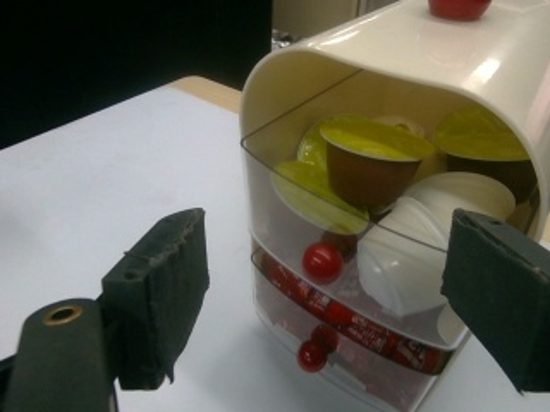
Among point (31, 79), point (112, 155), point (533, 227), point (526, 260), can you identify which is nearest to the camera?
point (526, 260)

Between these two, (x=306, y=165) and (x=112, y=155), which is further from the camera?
(x=112, y=155)

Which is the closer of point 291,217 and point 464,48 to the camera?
point 464,48

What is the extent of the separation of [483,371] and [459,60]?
229 millimetres

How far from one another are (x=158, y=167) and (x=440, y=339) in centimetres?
36.0

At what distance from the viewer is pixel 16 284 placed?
0.314m

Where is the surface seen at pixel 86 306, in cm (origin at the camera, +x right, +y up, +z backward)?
(-3.2, -1.7, -6.6)

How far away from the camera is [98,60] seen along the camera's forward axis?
0.869m

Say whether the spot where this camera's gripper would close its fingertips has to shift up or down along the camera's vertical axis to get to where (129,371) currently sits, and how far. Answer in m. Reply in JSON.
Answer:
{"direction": "down", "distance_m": 0.024}

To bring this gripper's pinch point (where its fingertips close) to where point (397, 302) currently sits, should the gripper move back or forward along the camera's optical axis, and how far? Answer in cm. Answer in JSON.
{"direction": "forward", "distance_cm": 4.1}

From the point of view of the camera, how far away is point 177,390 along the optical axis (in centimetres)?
24.8

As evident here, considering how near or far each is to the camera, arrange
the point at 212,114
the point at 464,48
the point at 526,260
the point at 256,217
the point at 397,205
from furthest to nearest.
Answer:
the point at 212,114 > the point at 256,217 > the point at 397,205 > the point at 464,48 > the point at 526,260

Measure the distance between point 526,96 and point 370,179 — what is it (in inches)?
2.76

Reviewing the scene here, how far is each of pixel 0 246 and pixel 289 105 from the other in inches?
12.23

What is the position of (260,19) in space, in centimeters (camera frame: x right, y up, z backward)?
(-5.1, 66.6, -133.2)

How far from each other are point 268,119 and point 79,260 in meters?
0.242

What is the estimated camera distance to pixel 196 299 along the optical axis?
88 millimetres

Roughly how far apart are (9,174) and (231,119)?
10.50 inches

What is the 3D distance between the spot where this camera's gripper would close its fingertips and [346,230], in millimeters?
46

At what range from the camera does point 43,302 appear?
0.300 metres

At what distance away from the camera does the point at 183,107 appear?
1.783 feet

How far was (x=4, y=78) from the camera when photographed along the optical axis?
729mm

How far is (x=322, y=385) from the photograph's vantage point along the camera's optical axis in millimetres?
249

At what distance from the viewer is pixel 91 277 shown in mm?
319

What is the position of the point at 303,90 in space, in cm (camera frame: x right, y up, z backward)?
(1.5, 5.9, -19.0)

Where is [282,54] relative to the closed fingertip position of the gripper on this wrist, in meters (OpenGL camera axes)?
(-0.011, 0.064, -0.030)

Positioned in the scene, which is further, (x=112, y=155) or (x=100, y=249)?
(x=112, y=155)
